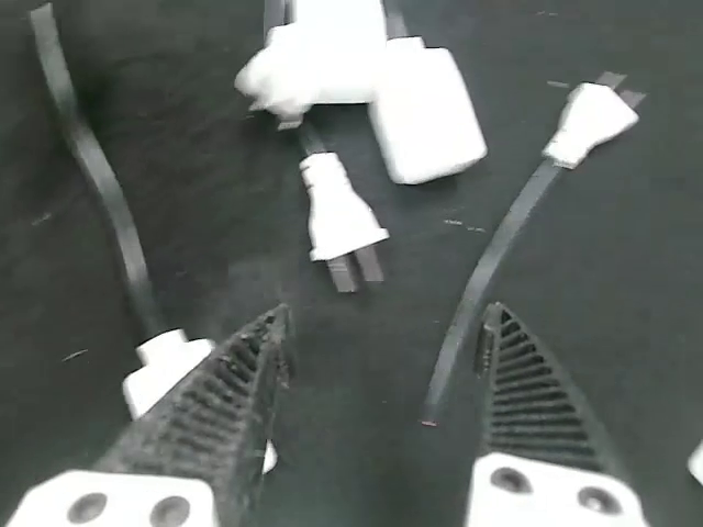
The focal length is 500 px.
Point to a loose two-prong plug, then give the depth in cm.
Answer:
[337,211], 18.5 cm

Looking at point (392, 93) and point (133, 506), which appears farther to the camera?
point (392, 93)

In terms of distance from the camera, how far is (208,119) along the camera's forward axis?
0.195 meters

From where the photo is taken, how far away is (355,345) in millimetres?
192

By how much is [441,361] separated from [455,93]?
4.21 inches

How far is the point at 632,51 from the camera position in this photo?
0.794 ft

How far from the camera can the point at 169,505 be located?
0.242ft

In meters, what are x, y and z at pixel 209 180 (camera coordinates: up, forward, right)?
(0.029, 0.191, -0.052)

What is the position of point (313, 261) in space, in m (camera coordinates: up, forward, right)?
(-0.002, 0.194, -0.012)

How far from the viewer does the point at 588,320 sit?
0.699ft

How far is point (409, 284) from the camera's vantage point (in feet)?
0.657

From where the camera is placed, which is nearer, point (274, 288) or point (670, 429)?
point (274, 288)

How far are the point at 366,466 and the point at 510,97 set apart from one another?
0.167m

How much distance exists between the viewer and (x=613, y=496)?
0.242 feet

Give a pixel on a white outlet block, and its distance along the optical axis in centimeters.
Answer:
(423, 100), 19.7 centimeters

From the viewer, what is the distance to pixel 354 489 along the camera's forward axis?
183 mm

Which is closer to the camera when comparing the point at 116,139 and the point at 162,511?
the point at 162,511

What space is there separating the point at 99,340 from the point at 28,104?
9.0 cm

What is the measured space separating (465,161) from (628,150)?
92 millimetres
